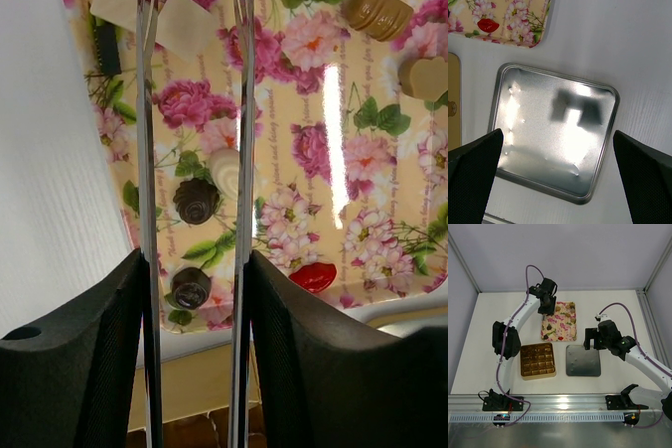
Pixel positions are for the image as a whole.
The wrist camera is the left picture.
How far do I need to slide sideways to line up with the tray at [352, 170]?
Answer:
10.0 centimetres right
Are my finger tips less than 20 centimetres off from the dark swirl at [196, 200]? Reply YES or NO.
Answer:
YES
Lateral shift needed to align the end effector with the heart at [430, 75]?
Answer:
13.1 centimetres right
